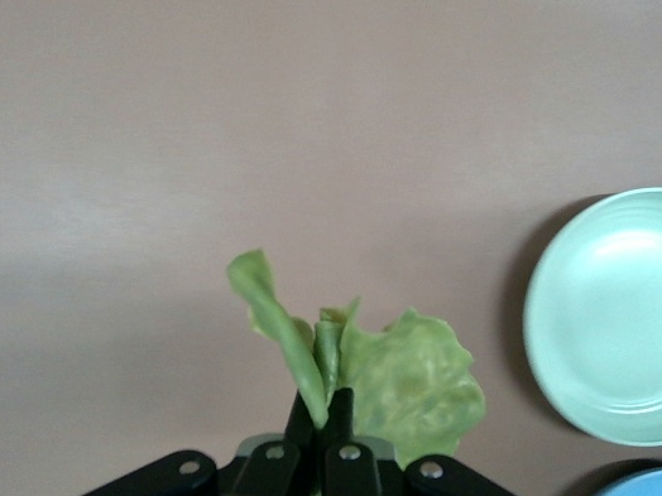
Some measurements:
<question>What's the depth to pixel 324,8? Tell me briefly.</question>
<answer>The camera is 35.4 cm from pixel 324,8.</answer>
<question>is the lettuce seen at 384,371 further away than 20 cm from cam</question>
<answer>no</answer>
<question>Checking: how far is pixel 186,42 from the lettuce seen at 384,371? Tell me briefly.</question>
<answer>Straight line: 30.0 cm.</answer>
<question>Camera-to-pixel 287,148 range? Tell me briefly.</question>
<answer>Looks like 36.1 cm.</answer>
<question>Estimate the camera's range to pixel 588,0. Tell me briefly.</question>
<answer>35.6 cm or so.</answer>
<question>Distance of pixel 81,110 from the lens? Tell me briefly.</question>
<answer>Approximately 35.7 cm.</answer>
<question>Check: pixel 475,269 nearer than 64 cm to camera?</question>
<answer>yes</answer>
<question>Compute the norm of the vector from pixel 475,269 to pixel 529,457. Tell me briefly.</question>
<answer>About 15.8 cm, straight-line.</answer>
